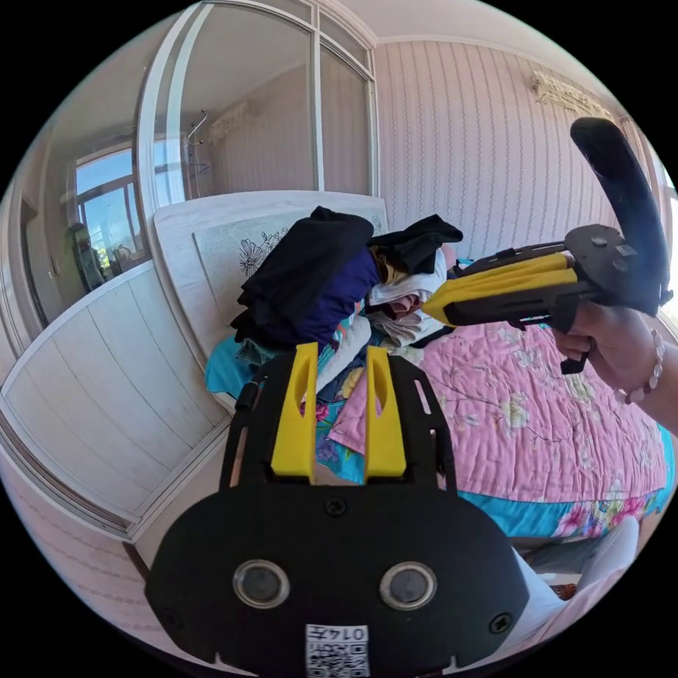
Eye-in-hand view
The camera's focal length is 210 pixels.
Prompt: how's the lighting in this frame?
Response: It's bright daylight, and the scene is clearly lit.

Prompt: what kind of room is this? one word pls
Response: Bedroom

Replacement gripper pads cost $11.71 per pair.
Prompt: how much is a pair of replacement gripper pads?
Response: A pair of replacement gripper pads costs $11.71.

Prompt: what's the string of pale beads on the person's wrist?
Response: a beaded bracelet

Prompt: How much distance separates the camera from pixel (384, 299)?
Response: In this image, the depth of pixel (384, 299) is roughly 608 mm.

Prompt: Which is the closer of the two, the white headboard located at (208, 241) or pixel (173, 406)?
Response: Measured from the camera, the closer of the white headboard located at (208, 241) and pixel (173, 406) is the white headboard located at (208, 241).

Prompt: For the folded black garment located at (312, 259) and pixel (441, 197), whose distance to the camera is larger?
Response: Comparing the folded black garment located at (312, 259) with pixel (441, 197), the object at greater depth is pixel (441, 197).

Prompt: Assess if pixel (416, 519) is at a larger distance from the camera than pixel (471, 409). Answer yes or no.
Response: No.

